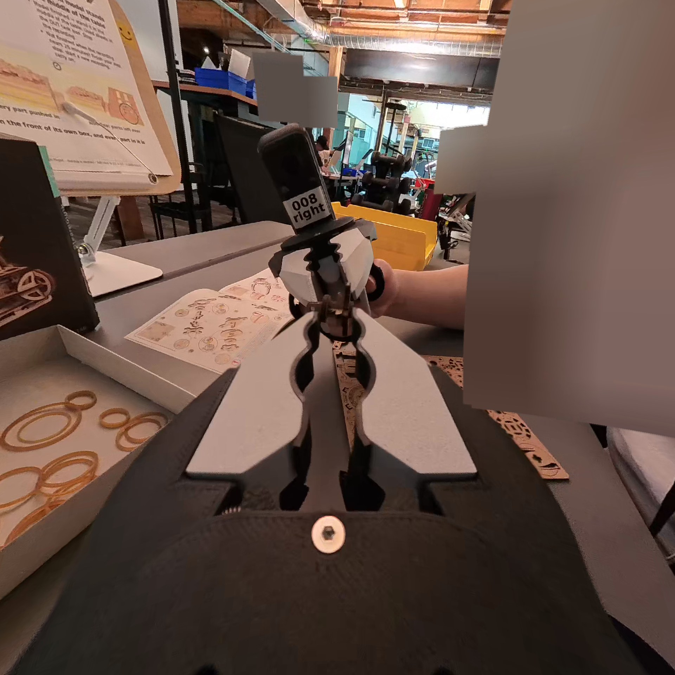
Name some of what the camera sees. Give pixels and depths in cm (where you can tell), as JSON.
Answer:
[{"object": "pin", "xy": [347, 304]}, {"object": "open instruction booklet", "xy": [208, 321], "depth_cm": 33.4}]

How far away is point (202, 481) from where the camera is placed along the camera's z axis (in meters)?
0.06

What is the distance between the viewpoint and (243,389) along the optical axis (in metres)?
0.09

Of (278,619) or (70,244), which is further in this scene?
(70,244)

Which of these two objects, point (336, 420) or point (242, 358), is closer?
point (336, 420)

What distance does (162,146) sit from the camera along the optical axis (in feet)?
1.32

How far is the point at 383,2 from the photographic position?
440.7 cm

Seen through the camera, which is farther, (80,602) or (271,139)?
(271,139)

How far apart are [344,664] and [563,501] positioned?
25.7 centimetres

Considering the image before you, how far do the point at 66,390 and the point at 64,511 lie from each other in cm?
13.6

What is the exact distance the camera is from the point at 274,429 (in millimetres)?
74

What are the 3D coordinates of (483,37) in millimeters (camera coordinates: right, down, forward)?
(2157, -4414, 4171)

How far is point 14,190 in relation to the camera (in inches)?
8.50

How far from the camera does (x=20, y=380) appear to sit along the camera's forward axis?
0.23 metres

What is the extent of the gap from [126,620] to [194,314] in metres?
0.34

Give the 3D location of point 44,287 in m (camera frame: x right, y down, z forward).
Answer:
(-0.261, -0.044, 0.252)

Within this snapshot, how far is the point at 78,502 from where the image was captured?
0.472ft

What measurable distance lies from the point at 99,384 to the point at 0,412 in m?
0.06
